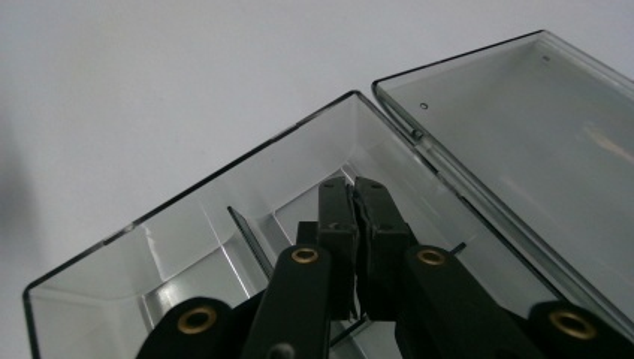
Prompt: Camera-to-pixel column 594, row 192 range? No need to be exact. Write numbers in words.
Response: Fourteen centimetres.

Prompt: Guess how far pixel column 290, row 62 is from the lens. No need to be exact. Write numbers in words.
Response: Nineteen centimetres.

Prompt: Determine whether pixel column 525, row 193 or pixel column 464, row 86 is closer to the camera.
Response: Pixel column 525, row 193.

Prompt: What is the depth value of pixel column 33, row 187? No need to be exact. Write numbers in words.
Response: Seventeen centimetres.

